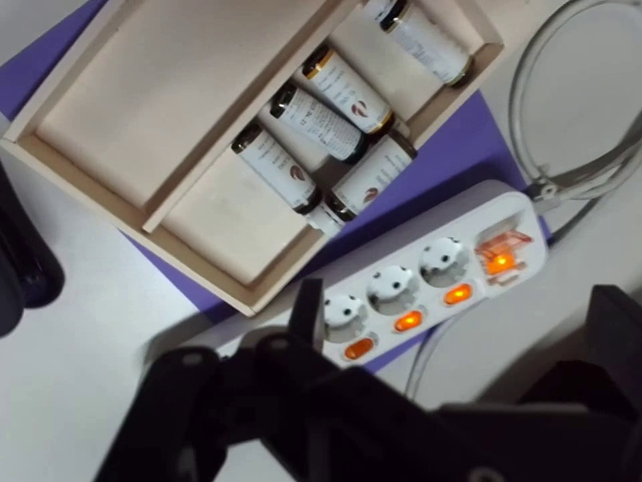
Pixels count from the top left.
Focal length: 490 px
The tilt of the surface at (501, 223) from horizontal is 2°.
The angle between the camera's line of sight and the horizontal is 67°.
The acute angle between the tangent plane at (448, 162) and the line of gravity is 90°.
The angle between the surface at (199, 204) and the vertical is 89°.
